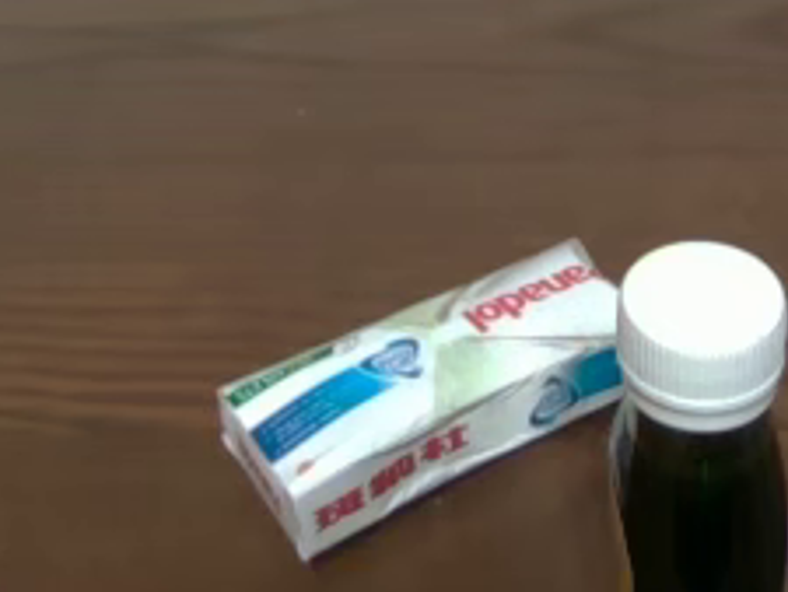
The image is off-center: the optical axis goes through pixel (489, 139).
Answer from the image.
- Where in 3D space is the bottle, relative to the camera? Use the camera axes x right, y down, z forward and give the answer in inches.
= 1.4, 2.4, 8.0
